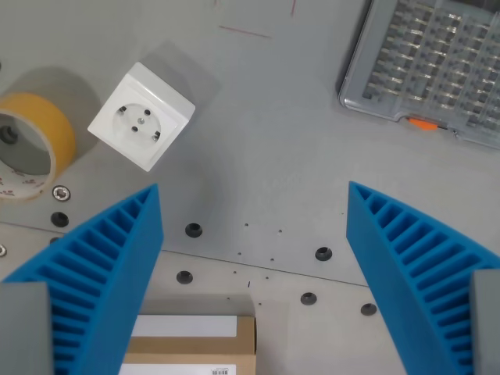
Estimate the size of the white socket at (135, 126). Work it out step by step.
Actual size ≈ 7.2 cm
Opposite edges: (118, 151), (167, 84)
Apparent size = √((167 - 118)² + (151 - 84)²) = 83 px
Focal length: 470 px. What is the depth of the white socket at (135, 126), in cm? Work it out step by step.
Depth = focal length × actual size / apparent size = 470 × 7.2 / 83 = 40.8 cm
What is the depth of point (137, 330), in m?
0.509
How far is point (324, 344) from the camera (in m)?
0.557
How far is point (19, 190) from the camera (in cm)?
42.7
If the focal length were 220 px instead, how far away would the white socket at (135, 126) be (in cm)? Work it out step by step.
Depth = focal length × actual size / apparent size = 220 × 7.2 / 83 = 19.1 cm
